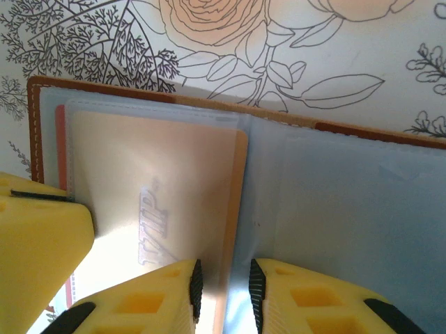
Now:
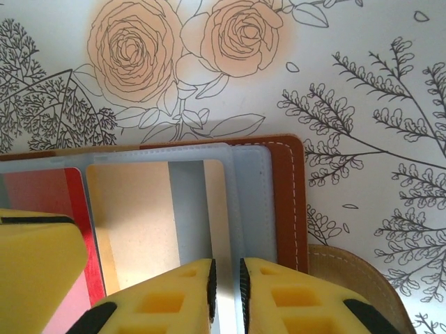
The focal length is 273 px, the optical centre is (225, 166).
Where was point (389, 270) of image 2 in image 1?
out of view
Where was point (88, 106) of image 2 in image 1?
[145, 46]
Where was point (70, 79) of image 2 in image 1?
[126, 9]
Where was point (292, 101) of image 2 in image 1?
[431, 61]
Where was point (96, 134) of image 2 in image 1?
[151, 83]
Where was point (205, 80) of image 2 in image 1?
[308, 22]
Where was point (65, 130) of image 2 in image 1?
[112, 74]
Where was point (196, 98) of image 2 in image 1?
[291, 46]
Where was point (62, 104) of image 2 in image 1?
[113, 40]
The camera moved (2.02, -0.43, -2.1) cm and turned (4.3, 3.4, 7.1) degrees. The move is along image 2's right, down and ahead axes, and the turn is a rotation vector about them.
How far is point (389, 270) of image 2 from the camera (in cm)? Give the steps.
Same point in image 1: out of view, so can't triangulate
Depth by eye ≈ 9.4 cm
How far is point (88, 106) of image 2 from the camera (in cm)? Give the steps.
Same point in image 1: (145, 46)
Lens distortion: small
Corrected for the turn = (145, 46) rotated by (-4.3, -3.4, -7.1) degrees = (117, 79)
Parallax in x = 117 − 88 = 29 px
Pixels from centre = 117 − 225 = -108 px
Depth = (focal length × move right − pixels from centre × move ahead) ÷ parallax = (273 × 2.02 − (-108) × (-2.1)) ÷ 29 = (551.46 − 226.8) ÷ 29 = 324.66 ÷ 29 = 11.2 cm
